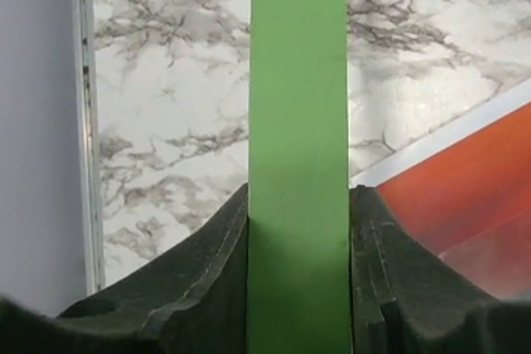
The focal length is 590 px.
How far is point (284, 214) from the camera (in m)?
0.115
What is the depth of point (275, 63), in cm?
11.7
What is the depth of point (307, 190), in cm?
11.5
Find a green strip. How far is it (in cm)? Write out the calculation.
Position in the image: (298, 293)
Edge pixels: (250, 118), (346, 118)
Span in the image = 346 - 250 = 96 px
Physical span ≈ 1.9 cm
Depth = focal length × physical span / span in the image = 590 × 1.9 / 96 = 11.7 cm
